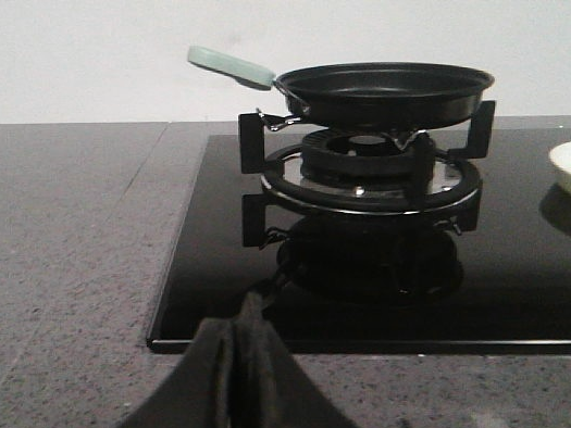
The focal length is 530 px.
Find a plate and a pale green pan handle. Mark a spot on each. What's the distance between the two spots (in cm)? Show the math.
Plate: at (569, 156), depth: about 45.4 cm
Pale green pan handle: at (245, 71), depth: about 36.8 cm
Offset in the image plane: about 27.8 cm
Depth offset = 45.4 - 36.8 = 8.6 cm
Straight-line distance = sqrt(offset in the image plane^2 + depth offset^2) = sqrt(27.8^2 + 8.6^2) = 29.1 cm
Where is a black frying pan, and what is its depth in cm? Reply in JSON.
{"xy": [392, 105], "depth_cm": 34.6}
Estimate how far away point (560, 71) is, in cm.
68.6
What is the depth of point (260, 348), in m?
0.101
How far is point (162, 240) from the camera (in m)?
0.371
